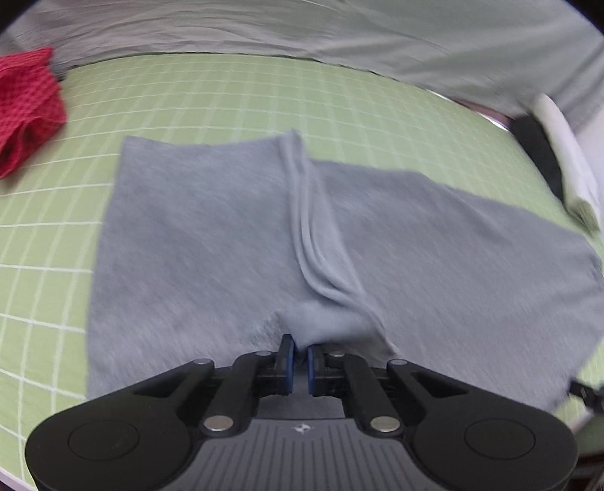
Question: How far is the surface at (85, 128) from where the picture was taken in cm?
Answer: About 24.9cm.

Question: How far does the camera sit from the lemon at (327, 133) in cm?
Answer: Lemon not found.

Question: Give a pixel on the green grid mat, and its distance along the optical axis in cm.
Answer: (227, 94), 32.4cm

